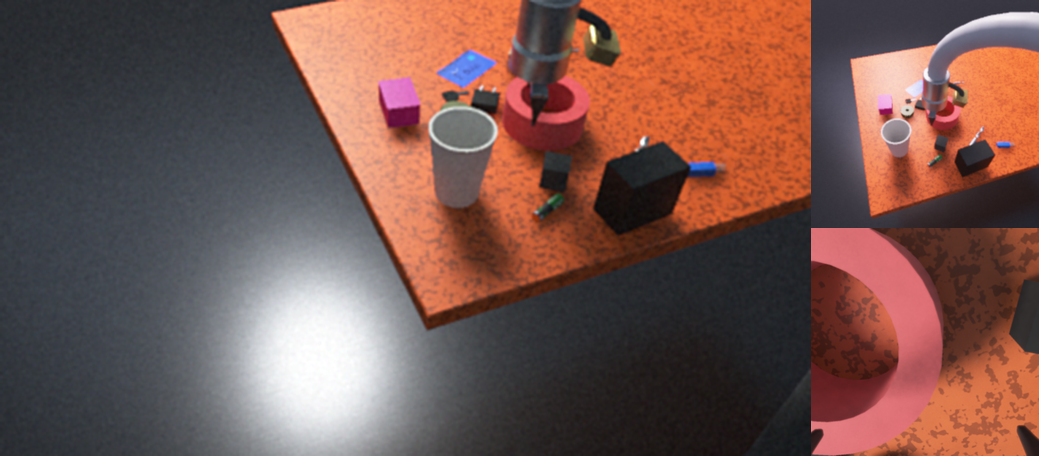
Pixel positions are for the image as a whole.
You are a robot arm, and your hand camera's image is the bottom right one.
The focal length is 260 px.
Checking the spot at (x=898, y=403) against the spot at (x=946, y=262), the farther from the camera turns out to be the spot at (x=946, y=262).
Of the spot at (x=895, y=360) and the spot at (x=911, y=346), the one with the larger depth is the spot at (x=895, y=360).
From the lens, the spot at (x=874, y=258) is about 10.7 cm away.
